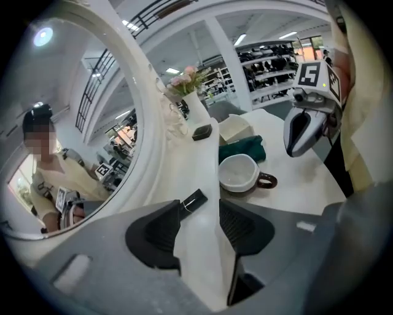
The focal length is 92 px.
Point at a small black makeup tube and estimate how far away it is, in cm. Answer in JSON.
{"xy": [194, 200], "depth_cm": 14.7}
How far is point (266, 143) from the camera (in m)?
0.281
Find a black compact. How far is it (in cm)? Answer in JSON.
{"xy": [201, 131], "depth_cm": 32.3}
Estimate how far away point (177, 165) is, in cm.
25.6
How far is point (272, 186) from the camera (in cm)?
16.0
